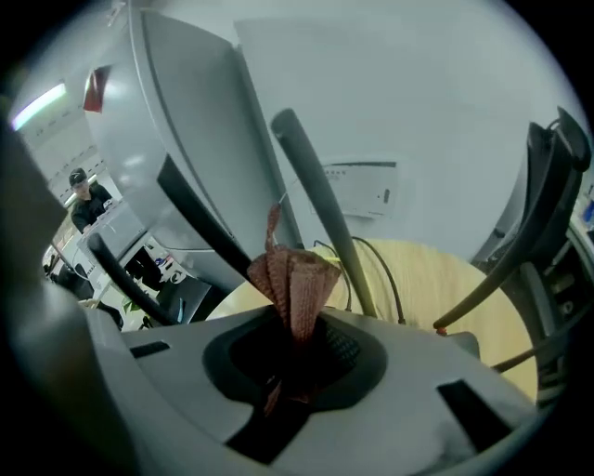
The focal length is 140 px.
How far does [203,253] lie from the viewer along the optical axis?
1.485 feet

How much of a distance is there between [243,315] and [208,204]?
37.1 centimetres

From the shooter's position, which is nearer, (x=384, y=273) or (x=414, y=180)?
(x=384, y=273)

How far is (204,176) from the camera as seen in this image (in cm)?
33.2

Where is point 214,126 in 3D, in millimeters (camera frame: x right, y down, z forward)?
(-267, -346, 343)

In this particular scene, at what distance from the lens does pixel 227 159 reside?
16.50 inches

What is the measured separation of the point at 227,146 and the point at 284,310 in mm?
544

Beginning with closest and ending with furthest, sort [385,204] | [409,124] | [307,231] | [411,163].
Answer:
1. [409,124]
2. [411,163]
3. [385,204]
4. [307,231]

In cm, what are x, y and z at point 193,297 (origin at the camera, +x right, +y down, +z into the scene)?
(-48.8, 29.2, 53.2)

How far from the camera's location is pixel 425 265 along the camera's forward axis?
18.7 centimetres

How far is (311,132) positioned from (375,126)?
188 millimetres

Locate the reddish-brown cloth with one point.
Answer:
(291, 273)

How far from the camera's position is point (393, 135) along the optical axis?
11.39 inches

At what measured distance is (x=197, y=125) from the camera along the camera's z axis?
0.28m

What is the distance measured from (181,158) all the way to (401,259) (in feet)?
1.70

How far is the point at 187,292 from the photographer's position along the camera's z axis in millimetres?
558

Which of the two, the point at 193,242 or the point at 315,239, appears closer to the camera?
the point at 193,242

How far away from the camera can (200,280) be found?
61.2cm
